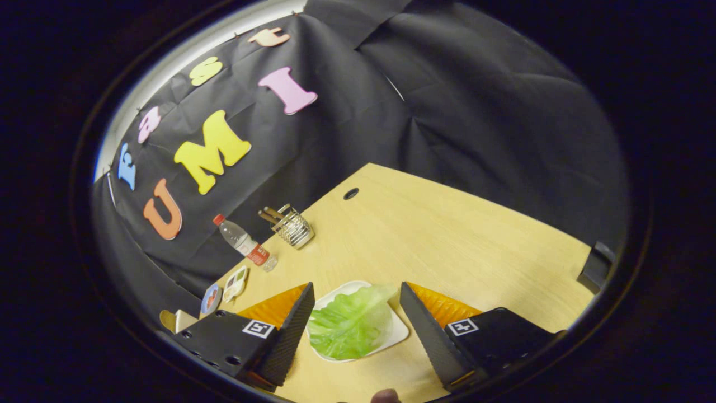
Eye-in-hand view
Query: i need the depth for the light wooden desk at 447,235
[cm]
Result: Approximately 25.7 cm.
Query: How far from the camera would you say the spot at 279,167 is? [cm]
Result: Approximately 72.8 cm.
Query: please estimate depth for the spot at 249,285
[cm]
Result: Approximately 42.7 cm.
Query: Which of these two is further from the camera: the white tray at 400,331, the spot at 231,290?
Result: The spot at 231,290.
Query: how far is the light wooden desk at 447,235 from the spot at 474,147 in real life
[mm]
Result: Approximately 589 mm.
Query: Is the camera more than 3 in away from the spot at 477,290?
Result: Yes.
